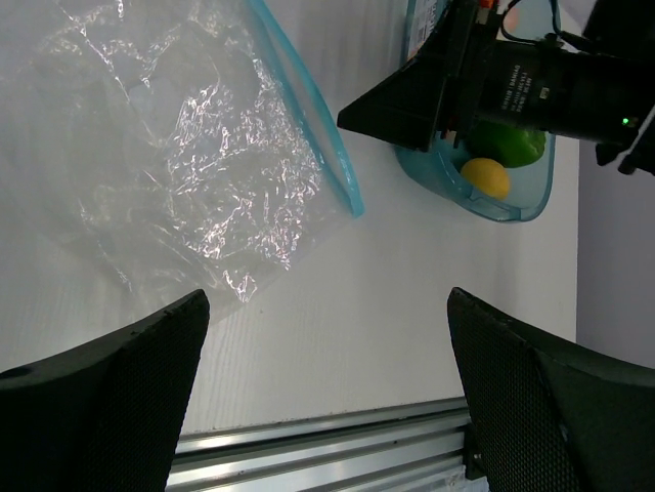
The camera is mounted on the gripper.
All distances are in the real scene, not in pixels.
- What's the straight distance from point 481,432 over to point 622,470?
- approx. 5.5 centimetres
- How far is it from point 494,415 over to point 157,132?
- approx. 30.9 centimetres
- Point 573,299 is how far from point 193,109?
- approx. 73.4 centimetres
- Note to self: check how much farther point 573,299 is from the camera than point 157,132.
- approx. 42.9 centimetres
